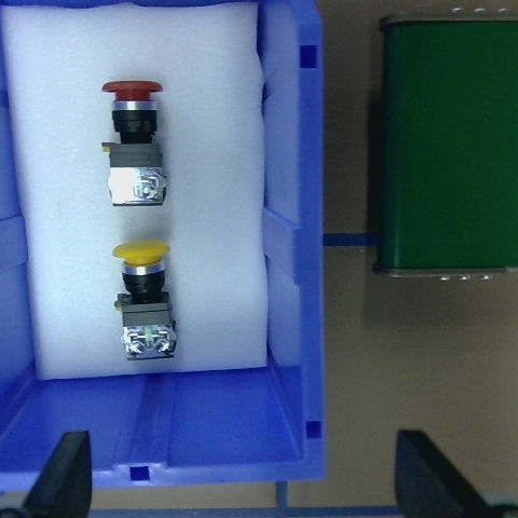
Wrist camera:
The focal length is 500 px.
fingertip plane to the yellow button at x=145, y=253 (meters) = 0.178
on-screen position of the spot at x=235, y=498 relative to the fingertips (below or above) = below
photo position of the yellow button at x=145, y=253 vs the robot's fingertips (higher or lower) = higher
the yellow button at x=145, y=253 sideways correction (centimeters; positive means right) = -5.6
